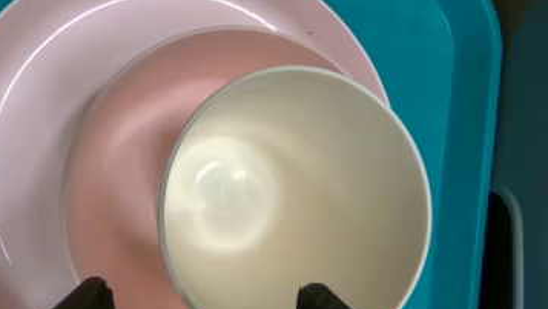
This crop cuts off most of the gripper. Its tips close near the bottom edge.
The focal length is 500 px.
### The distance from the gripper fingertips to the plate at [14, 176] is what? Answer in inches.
roughly 4.9 inches

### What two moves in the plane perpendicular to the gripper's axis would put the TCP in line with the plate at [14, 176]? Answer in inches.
left: 2.9 inches and down: 1.2 inches

